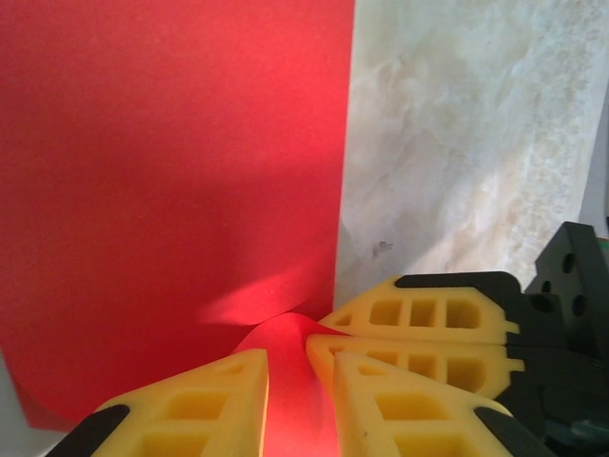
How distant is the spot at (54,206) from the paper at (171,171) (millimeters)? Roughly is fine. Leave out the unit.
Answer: 25
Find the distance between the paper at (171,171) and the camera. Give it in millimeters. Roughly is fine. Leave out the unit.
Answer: 87
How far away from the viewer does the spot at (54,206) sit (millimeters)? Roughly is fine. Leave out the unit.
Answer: 72
